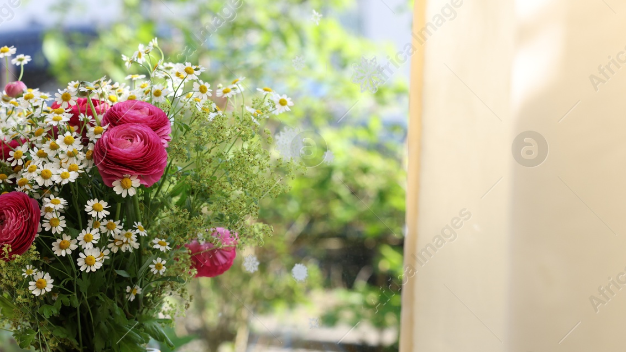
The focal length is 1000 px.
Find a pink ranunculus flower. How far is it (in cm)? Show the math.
Position in the image: (130, 155)
Edge pixels: (94, 151), (167, 157)
Size in the image = sqrt((167 - 94)^2 + (157 - 151)^2) = 73 px
Actual size ≈ 5.8 cm
Distance from the camera = focal length * actual size / size in the image = 1000 * 5.8 / 73 = 79.5 cm
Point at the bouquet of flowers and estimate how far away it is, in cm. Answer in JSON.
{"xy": [80, 199], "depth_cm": 86.3}
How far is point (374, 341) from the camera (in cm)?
119.0
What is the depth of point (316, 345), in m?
1.185
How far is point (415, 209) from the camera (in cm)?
78.5
